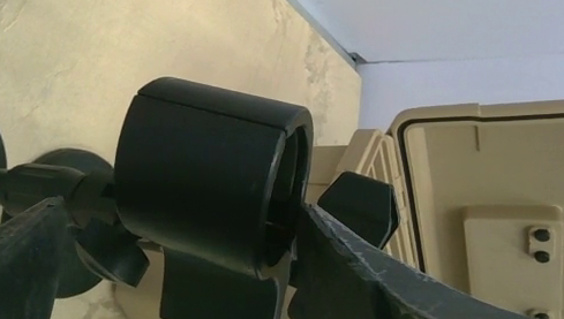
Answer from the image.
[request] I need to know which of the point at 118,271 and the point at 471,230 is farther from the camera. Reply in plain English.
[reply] Of the point at 118,271 and the point at 471,230, the camera is farther from the point at 471,230.
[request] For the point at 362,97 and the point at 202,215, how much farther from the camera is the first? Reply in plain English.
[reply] The distance from the camera to the point at 362,97 exceeds that to the point at 202,215 by 847 mm.
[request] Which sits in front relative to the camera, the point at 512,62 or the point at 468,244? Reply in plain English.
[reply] Comparing the point at 512,62 with the point at 468,244, the nearer to the camera is the point at 468,244.
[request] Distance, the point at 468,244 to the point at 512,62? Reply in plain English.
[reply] The vector from the point at 468,244 to the point at 512,62 has a length of 456 mm.
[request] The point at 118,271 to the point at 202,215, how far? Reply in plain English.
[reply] The real-world distance between the point at 118,271 and the point at 202,215 is approximately 64 mm.
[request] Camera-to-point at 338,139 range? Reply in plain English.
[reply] Measured from the camera, the point at 338,139 is 861 mm away.
